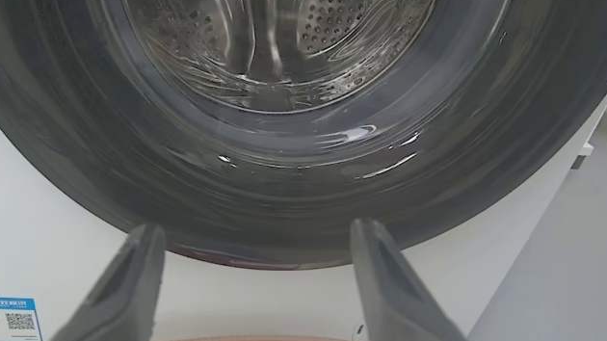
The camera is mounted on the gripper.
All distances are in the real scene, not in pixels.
Between pixel [107, 188] and pixel [277, 262], the distance is 6.5 inches.
Measured from the camera, pixel [250, 242] is 16.7 inches away.
Pixel [25, 133] lies at roughly 13.3 inches from the camera.
The offset in depth of pixel [458, 301] relative to pixel [277, 262] is 6.0 inches.
Measured from the camera, pixel [592, 184] sits behind pixel [575, 103] by 33.5 inches.
